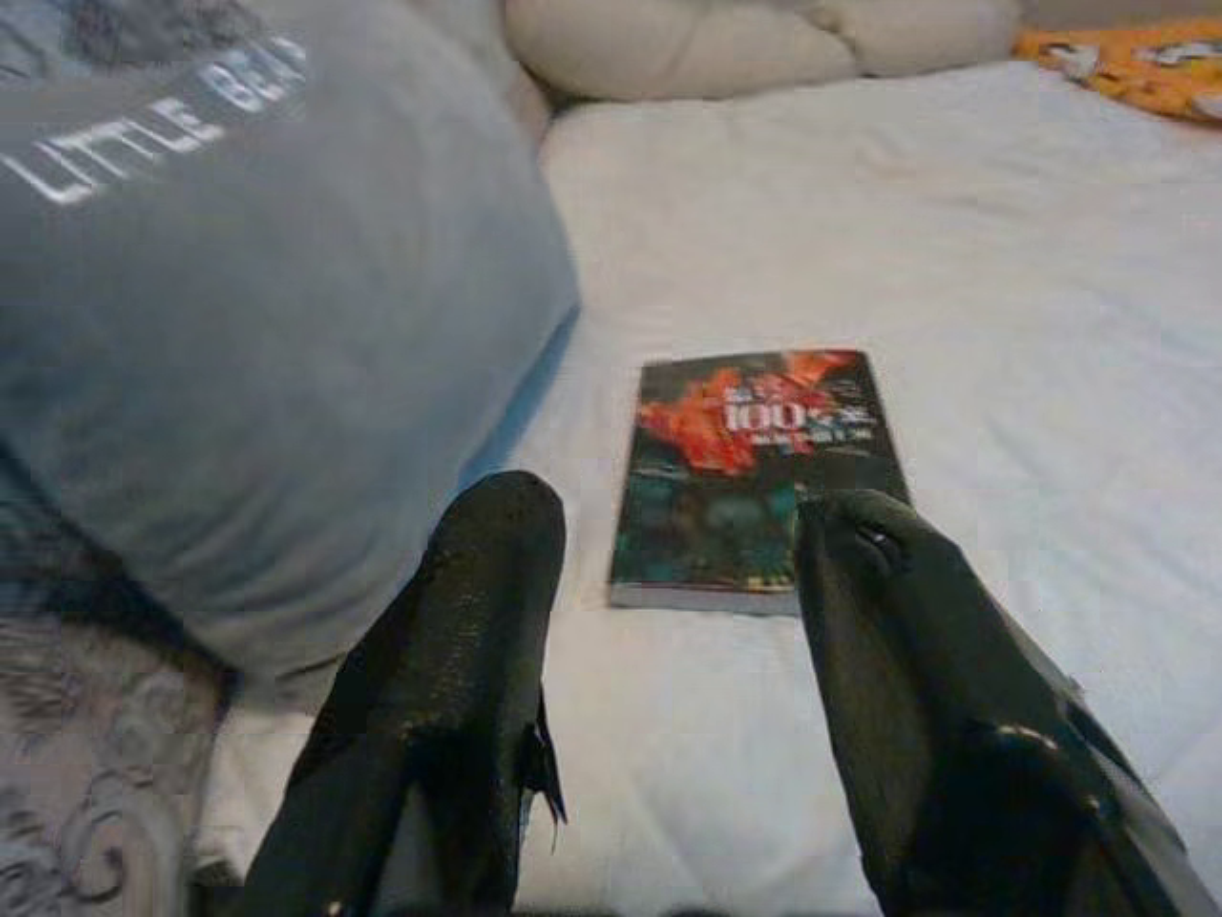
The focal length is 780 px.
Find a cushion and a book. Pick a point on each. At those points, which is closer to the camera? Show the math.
Cushion: at (291, 285), depth ~ 31.0 cm
Book: at (745, 434), depth ~ 45.3 cm
Depths: 31.0 < 45.3
Closer: cushion
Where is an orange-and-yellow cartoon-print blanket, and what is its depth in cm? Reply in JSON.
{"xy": [1159, 67], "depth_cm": 100.5}
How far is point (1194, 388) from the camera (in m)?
0.473
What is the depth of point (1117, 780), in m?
0.060
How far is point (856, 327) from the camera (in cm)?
56.6
